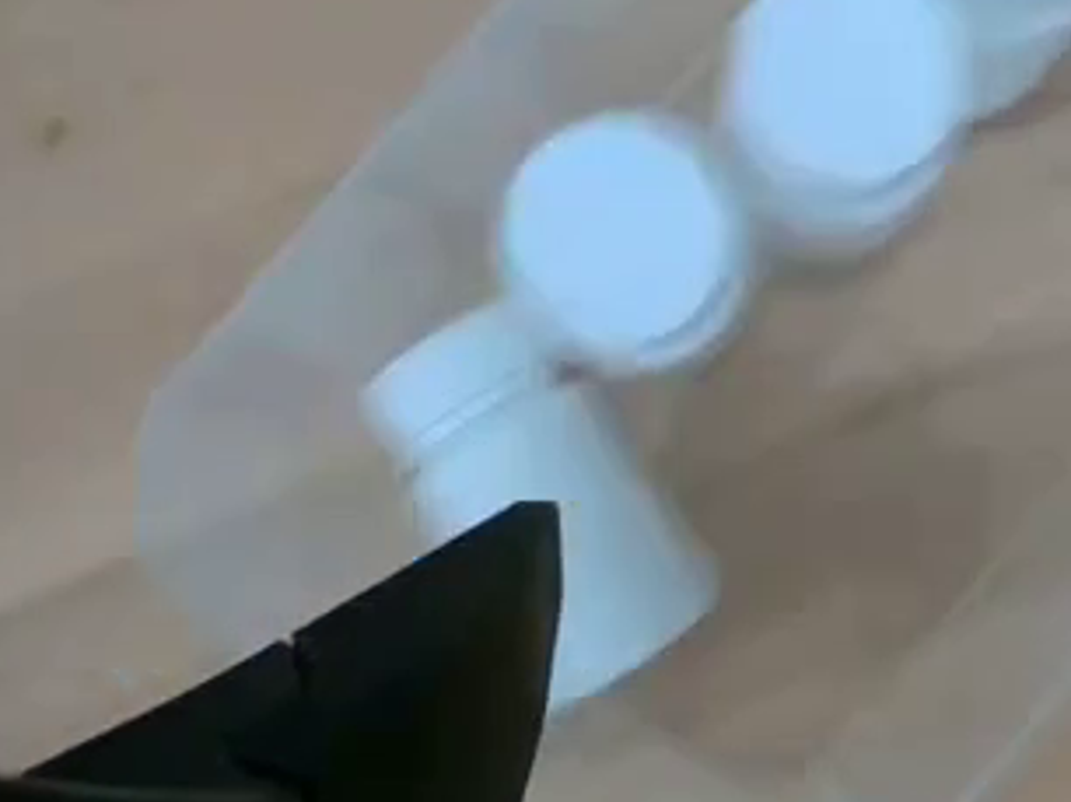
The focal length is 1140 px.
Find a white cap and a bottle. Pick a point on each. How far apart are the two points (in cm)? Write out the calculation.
White cap: at (617, 222), depth ≈ 18.2 cm
Bottle: at (495, 432), depth ≈ 21.1 cm
Difference across the image ≈ 4.3 cm
Depth difference = 21.1 - 18.2 = 2.9 cm
Straight-line distance = √(difference across the image² + depth difference²) = √(4.3² + 2.9²) = 5.2 cm
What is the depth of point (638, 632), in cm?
20.9
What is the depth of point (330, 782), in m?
0.061
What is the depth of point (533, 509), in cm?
10.3
